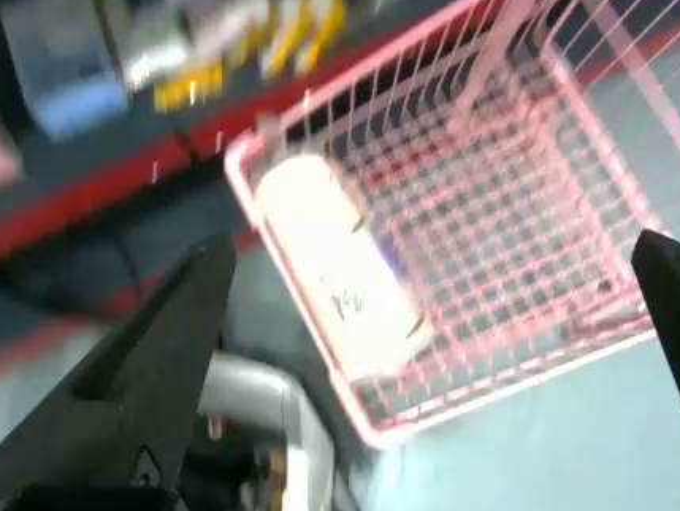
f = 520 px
From the camera's point of view, which is nearer: point (x=320, y=489) or point (x=611, y=478)? Tell me briefly.
Point (x=320, y=489) is closer.
distance camera point (x=254, y=84)
Report lengths in mm. Tell me briefly.
I'd say 762 mm.
Point (x=259, y=408): less than 2000 mm from camera? (yes/no)
yes
Point (x=385, y=473) vs point (x=290, y=172), which is nearer the lens? Tell me briefly.
It's point (x=290, y=172).
Depth to point (x=305, y=427), please. Report lengths in mm. Tell me briefly.
Roughly 903 mm from the viewpoint.
I'd like to know the distance between point (x=320, y=489) and point (x=385, y=473). Report lengths in mm. Tell me briefly.
Looks like 269 mm.
